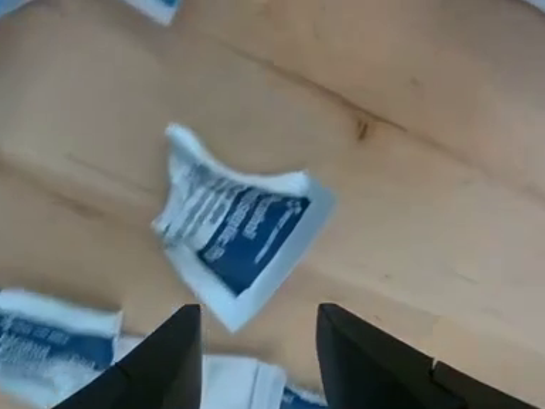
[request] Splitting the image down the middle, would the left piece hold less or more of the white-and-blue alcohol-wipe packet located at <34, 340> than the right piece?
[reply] more
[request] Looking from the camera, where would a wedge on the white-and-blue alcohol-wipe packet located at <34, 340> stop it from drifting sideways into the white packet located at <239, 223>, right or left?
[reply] right
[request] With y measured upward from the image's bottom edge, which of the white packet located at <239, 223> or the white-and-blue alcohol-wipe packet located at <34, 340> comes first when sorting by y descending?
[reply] the white packet
